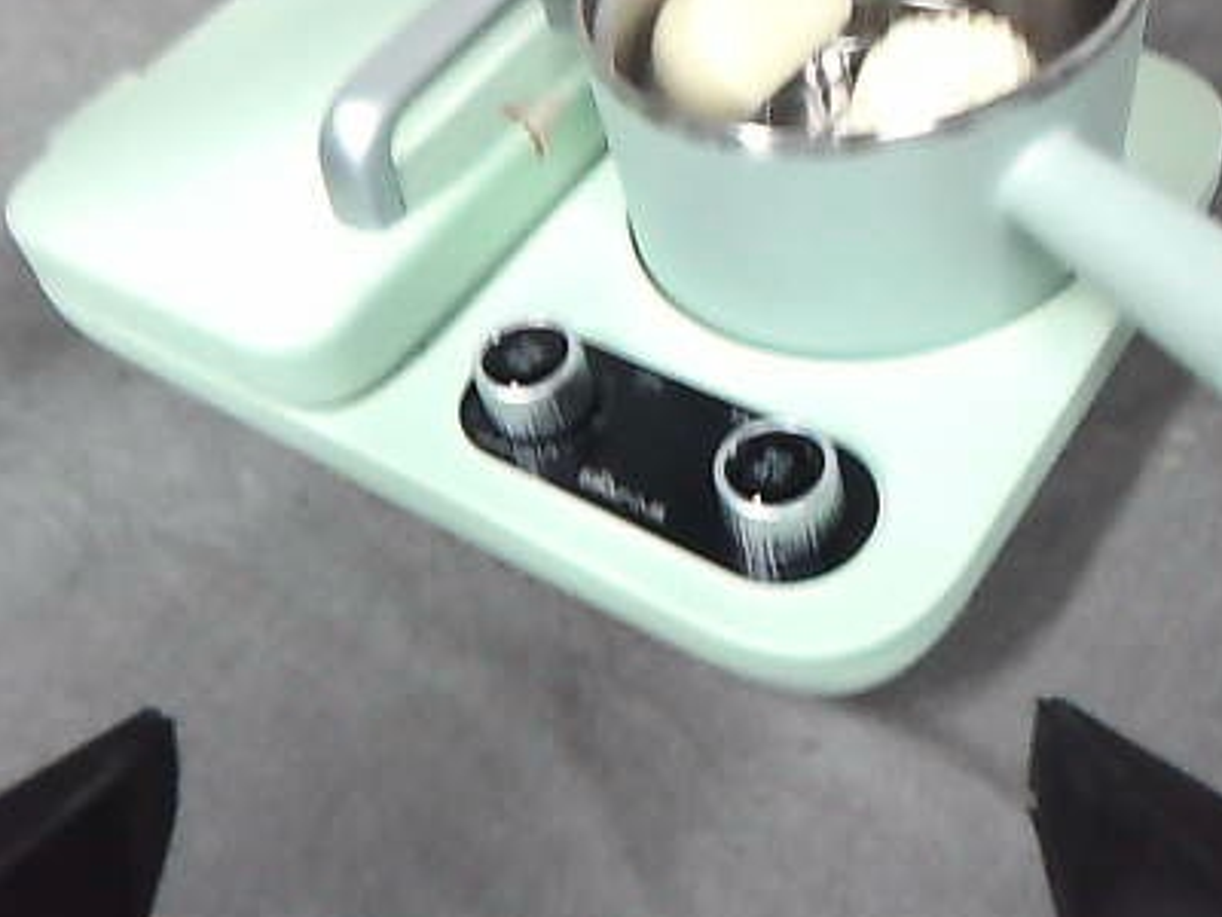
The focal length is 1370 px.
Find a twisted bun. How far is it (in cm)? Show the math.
Location: (936, 71)
Endpoints: (847, 110), (1010, 26)
Size in pixels = √((1010 − 847)² + (110 − 26)²) = 183 px
Actual size ≈ 4.9 cm
Depth = focal length × actual size / size in pixels = 1370 × 4.9 / 183 = 36.7 cm
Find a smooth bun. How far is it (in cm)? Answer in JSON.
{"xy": [756, 19], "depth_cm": 40.9}
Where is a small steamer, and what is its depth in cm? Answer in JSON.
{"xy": [869, 215], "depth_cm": 35.5}
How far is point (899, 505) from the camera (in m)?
0.367
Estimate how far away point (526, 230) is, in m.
0.461
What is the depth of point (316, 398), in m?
0.425
